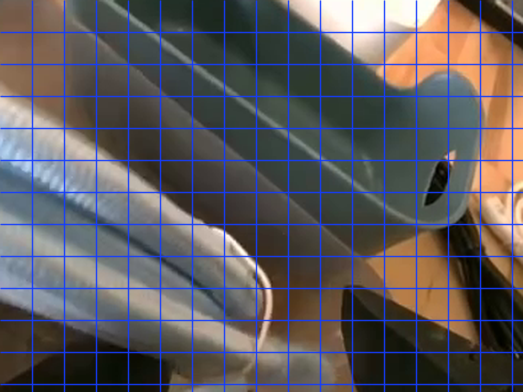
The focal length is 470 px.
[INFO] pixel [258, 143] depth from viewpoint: 190 mm.
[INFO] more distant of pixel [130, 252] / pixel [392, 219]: Pixel [392, 219].
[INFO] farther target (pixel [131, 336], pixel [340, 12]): Pixel [340, 12].
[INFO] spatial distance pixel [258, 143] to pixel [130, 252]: 125 mm.
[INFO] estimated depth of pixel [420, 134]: 293 mm.
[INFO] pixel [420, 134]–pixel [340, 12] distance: 88 mm.
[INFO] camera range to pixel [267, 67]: 322 mm.
